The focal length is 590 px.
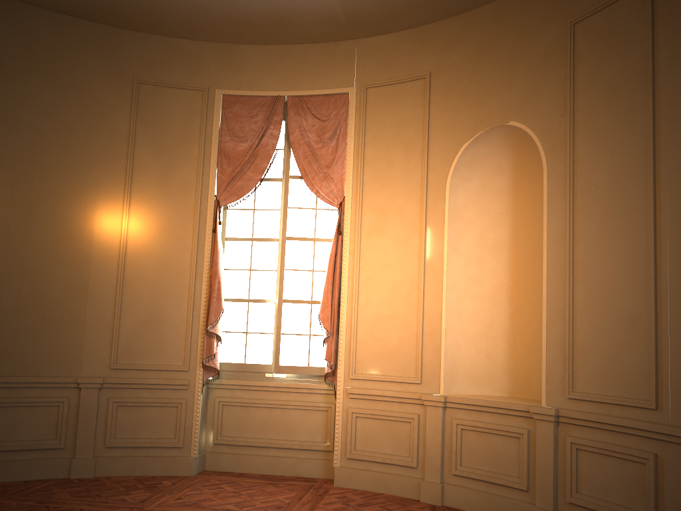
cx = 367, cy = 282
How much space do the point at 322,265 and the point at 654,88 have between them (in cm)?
325

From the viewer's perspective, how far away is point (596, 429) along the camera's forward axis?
13.0 ft

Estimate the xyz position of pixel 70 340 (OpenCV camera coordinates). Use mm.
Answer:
(-2703, 530, 5370)

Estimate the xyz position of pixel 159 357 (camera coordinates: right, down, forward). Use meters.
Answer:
(-1.97, 0.71, 5.59)

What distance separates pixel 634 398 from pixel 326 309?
275 centimetres

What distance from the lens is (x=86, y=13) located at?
217 inches

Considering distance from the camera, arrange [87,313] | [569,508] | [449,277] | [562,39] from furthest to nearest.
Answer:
[87,313] → [449,277] → [562,39] → [569,508]

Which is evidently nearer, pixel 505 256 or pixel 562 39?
pixel 562 39

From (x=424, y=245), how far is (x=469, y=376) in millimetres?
1217

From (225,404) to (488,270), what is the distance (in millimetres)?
2878

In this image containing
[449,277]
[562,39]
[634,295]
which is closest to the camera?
[634,295]

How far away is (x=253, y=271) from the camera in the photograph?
5.95 metres

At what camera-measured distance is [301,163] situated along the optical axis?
580cm

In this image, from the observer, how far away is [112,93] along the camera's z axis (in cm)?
568

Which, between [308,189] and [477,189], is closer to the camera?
[477,189]

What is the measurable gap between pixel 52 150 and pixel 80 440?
2.65m

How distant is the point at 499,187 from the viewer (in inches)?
208

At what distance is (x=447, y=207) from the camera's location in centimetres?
514

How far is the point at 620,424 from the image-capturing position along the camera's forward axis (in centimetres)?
376

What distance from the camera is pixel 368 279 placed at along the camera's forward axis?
5.46 m

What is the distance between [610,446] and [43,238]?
497 centimetres

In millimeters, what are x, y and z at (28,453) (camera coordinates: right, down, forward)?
(-2965, 1493, 5161)
